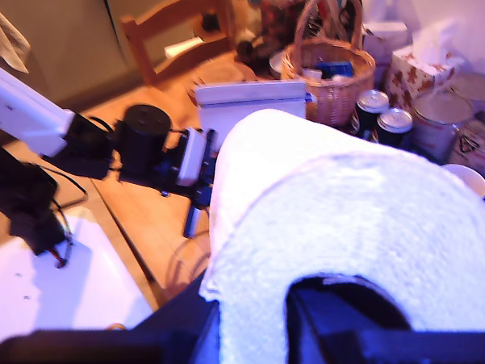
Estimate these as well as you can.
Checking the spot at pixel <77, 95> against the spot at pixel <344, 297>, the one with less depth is the spot at pixel <344, 297>.
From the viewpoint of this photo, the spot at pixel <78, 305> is 583 mm away.
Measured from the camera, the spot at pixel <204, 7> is 1061 mm away.
